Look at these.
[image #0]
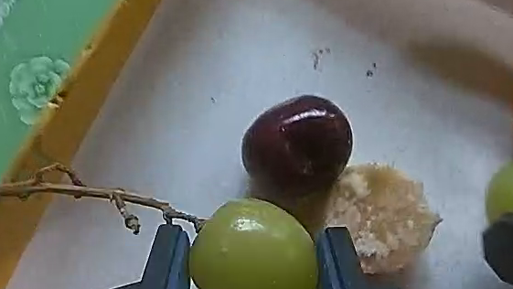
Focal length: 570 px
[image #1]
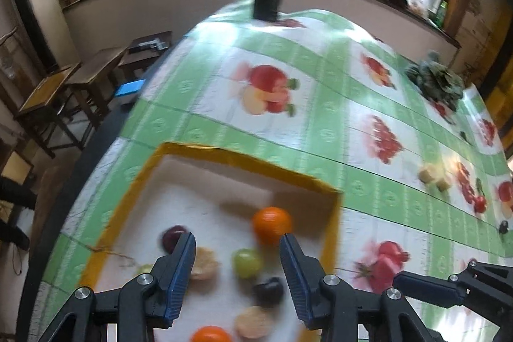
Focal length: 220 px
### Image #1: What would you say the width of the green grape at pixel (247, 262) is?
2.7 cm.

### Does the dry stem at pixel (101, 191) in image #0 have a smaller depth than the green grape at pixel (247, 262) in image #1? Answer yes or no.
Yes.

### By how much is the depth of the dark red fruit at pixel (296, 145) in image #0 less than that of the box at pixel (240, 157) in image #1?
5.3 cm.

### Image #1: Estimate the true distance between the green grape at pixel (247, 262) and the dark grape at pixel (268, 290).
3.0 cm.

